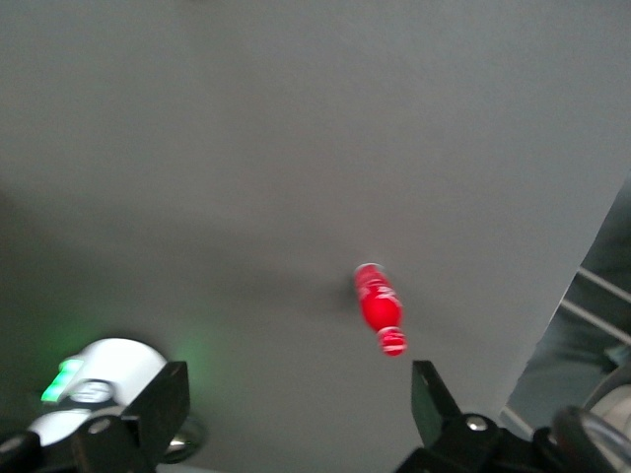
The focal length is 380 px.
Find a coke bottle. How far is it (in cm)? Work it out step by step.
Location: (381, 306)
Edge pixels: (362, 316), (400, 303)
Span in pixels = sqrt((400 - 362)^2 + (316 - 303)^2) = 40 px
True span ≈ 5.1 cm
Depth = focal length * true span / span in pixels = 380 * 5.1 / 40 = 48.4 cm
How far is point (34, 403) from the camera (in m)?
0.648
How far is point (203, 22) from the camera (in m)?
0.475
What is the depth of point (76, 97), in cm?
49.5
